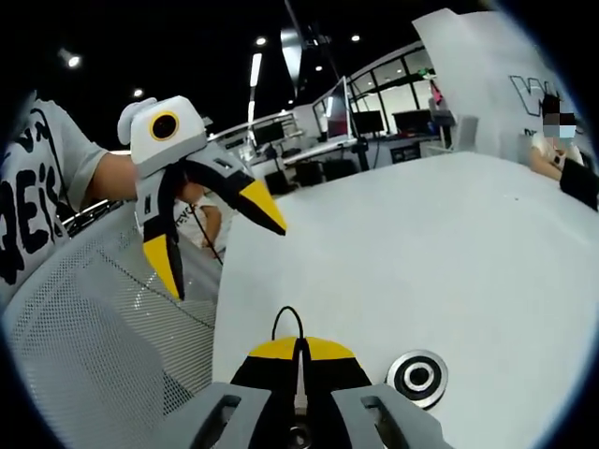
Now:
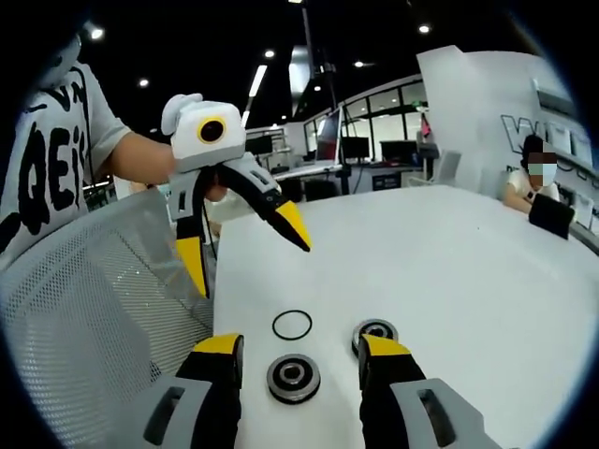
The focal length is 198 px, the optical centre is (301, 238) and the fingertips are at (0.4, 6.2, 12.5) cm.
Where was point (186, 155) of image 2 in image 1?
[145, 158]
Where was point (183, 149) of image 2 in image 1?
[141, 152]
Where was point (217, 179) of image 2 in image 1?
[186, 175]
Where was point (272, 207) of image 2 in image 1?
[237, 191]
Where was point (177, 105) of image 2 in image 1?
[131, 110]
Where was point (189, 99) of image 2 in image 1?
[145, 102]
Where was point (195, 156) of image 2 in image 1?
[154, 157]
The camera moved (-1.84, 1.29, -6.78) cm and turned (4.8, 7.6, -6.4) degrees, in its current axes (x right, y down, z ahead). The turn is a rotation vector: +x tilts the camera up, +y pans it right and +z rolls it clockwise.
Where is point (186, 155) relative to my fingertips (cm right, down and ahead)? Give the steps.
Match in image 1: (145, 158)
Lens distortion: too large to triangulate
Depth ≈ 15.6 cm
Right of the camera ≈ -11.0 cm
Down from the camera ≈ -8.0 cm
From the fingertips = (right, down, depth) − fingertips = (-11.0, -8.0, 15.6) − (0.4, 6.2, 12.5) = (-11.4, -14.2, 3.1) cm
Between the fingers? no
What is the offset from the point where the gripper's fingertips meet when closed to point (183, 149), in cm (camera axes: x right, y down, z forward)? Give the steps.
Match in image 1: (141, 152)
Lens distortion: too large to triangulate
Depth ≈ 15.0 cm
Right of the camera ≈ -11.1 cm
Down from the camera ≈ -8.5 cm
From the fingertips = (right, down, depth) − fingertips = (-11.1, -8.5, 15.0) − (0.4, 6.2, 12.5) = (-11.5, -14.7, 2.5) cm
Between the fingers? no
